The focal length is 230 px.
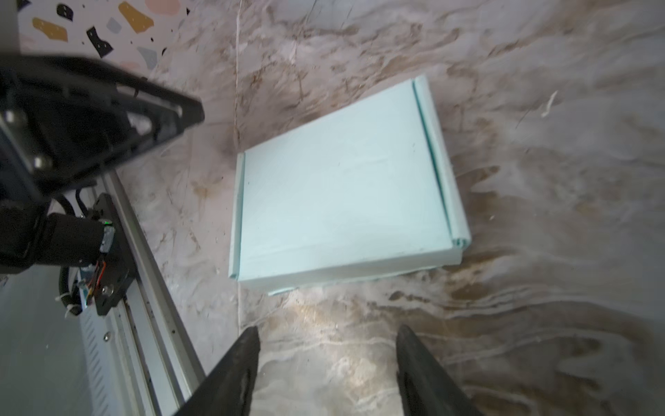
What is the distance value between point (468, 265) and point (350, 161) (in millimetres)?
94

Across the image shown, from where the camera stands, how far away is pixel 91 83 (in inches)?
4.74

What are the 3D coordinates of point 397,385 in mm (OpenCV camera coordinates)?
(42, 102, 140)

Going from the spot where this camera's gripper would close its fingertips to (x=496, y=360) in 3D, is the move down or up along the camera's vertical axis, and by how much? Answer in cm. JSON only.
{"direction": "down", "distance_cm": 2.6}

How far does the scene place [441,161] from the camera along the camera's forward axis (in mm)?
126

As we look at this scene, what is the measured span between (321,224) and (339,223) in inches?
0.49

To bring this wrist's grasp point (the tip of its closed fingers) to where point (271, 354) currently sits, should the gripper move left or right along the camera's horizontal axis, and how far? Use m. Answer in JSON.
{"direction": "left", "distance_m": 0.043}

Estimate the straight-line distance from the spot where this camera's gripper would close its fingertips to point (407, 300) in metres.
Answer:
0.078

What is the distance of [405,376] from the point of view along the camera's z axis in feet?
0.277

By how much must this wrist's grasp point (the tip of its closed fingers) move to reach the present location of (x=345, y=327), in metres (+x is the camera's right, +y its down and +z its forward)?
(0.014, 0.029, 0.069)

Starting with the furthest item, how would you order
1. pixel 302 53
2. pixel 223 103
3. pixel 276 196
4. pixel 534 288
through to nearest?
pixel 223 103, pixel 302 53, pixel 276 196, pixel 534 288

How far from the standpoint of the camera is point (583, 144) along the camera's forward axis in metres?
0.133

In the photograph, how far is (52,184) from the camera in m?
0.126

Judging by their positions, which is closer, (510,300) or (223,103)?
(510,300)

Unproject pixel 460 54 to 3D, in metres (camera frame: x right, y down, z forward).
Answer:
(0.104, -0.110, 0.182)

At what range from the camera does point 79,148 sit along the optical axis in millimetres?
138

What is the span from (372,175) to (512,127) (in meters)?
0.098

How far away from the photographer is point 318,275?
15.2cm

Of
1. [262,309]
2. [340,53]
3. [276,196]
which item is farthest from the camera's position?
[340,53]

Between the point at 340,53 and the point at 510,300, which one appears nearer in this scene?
the point at 510,300

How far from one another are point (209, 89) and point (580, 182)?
41.2 centimetres

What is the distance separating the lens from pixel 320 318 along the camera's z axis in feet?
0.568

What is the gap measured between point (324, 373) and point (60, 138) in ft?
0.670

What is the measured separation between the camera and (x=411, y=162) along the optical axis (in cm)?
13.4

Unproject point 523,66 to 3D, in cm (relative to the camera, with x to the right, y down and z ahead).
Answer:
(13.4, -8.9, 15.9)

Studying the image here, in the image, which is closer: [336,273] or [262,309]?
[336,273]

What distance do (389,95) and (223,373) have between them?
6.22 inches
